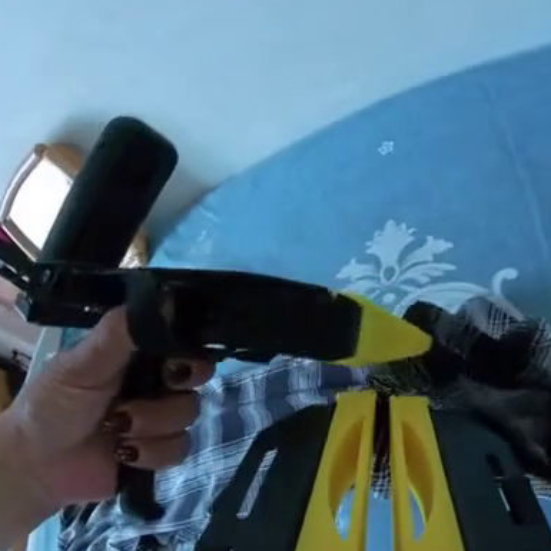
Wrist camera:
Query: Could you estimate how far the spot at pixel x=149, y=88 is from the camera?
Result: 0.598 m
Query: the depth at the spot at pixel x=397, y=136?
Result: 0.443 m
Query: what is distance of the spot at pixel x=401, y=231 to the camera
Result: 0.353 m
